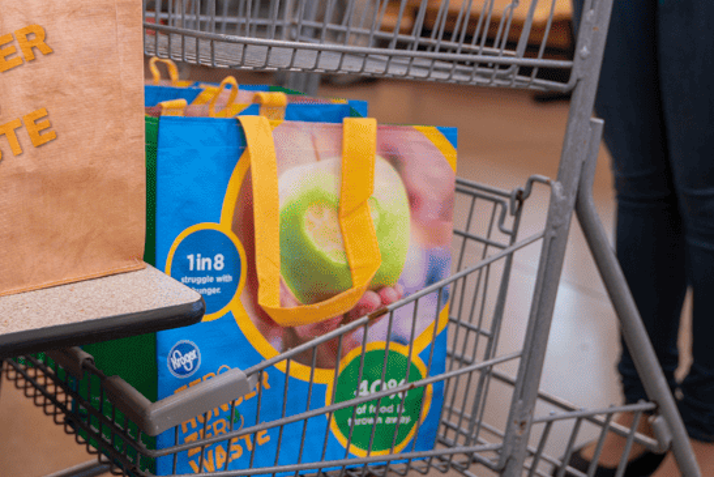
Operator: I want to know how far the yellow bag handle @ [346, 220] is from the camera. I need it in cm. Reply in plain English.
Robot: The yellow bag handle @ [346, 220] sits 144.1 centimeters from the camera.
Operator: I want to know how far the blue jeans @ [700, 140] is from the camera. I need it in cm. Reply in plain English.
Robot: The blue jeans @ [700, 140] sits 182.0 centimeters from the camera.
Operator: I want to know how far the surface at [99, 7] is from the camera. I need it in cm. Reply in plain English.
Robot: The surface at [99, 7] sits 120.7 centimeters from the camera.
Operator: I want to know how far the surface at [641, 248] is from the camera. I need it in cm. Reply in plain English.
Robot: The surface at [641, 248] sits 196.8 centimeters from the camera.
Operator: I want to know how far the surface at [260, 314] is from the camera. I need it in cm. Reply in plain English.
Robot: The surface at [260, 314] sits 143.7 centimeters from the camera.
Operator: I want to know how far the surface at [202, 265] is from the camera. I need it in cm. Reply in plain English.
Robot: The surface at [202, 265] sits 140.7 centimeters from the camera.
